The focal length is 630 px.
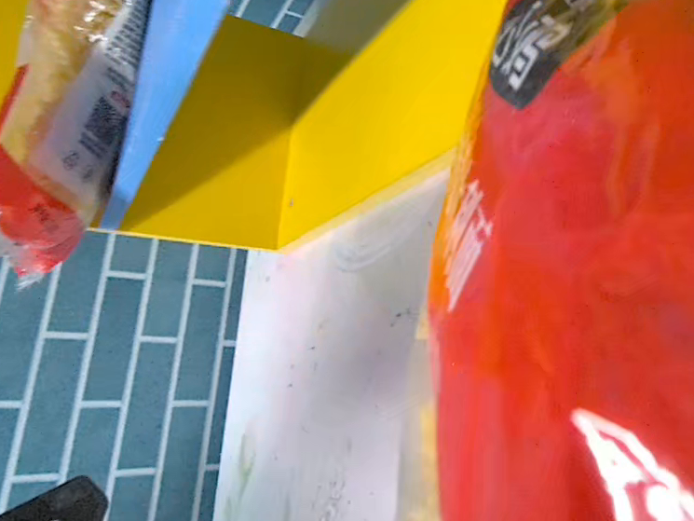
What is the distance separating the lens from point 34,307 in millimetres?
786

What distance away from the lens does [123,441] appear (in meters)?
0.797

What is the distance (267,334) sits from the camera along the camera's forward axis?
26.03 inches

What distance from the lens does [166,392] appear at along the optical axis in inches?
32.11

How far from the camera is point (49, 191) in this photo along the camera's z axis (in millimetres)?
432

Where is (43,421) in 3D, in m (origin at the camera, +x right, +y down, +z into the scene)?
(-0.276, 0.140, 0.777)

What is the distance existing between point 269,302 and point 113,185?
8.80 inches

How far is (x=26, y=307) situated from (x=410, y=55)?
1.779ft

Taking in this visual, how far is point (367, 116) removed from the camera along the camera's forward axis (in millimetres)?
449

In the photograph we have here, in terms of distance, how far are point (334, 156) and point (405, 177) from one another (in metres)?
0.132

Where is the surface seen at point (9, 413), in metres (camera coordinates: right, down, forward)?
(-0.301, 0.129, 0.769)

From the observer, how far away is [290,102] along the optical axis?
622mm

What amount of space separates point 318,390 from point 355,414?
0.251 feet

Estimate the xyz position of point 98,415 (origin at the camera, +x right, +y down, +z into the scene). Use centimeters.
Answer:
(-23.4, 14.1, 79.2)

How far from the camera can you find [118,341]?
807 mm

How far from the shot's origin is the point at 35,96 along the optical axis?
1.383 feet
